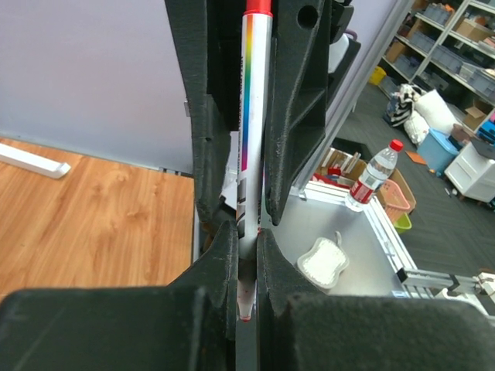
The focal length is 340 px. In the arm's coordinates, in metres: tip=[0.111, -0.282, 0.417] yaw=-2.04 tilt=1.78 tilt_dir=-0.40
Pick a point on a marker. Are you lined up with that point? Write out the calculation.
Marker: at (258, 17)
Spot straight below the gripper: (248, 230)
Gap right in the picture ≈ -0.020 m (measured in the arm's xy plane; from this camera angle, the point appears right of the landing spot)
Gap up in the picture ≈ 0.027 m
Picture right, in the arm's axes = (cos(yaw), sin(yaw)) = (cos(-2.04), sin(-2.04)) = (-0.452, -0.892)
Picture up, in the arm's axes = (-sin(yaw), cos(yaw)) = (0.892, -0.452)
Move = gap right * picture right + gap up * picture up = -0.020 * (-0.452, -0.892) + 0.027 * (0.892, -0.452) = (0.033, 0.006) m
Goal = tip + move = (0.111, -0.282) + (0.033, 0.006) = (0.144, -0.276) m
Length of the move = sqrt(0.033^2 + 0.006^2) = 0.034 m
Lined up (within 0.02 m)? 0.034 >= 0.02, so no
